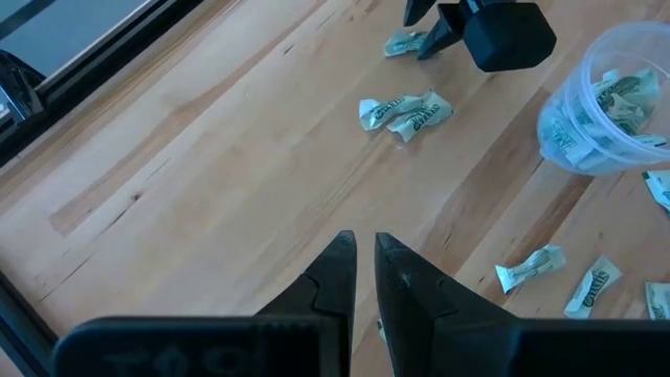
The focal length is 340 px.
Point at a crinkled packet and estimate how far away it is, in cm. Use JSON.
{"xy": [545, 261], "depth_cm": 27.4}
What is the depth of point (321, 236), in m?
0.290
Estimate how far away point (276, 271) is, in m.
0.282
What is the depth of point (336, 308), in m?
0.062
